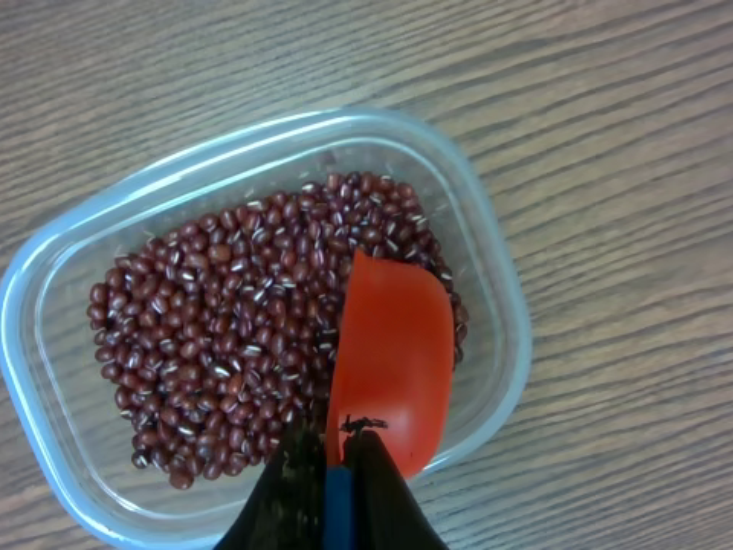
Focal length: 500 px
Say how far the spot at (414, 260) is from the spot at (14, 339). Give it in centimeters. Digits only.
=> 13.2
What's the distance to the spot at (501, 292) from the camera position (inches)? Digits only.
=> 6.0
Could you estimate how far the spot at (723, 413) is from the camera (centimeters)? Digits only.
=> 23.4
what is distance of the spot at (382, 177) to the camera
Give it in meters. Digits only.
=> 0.184
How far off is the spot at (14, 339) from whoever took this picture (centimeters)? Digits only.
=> 14.5
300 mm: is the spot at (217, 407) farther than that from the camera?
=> Nope.
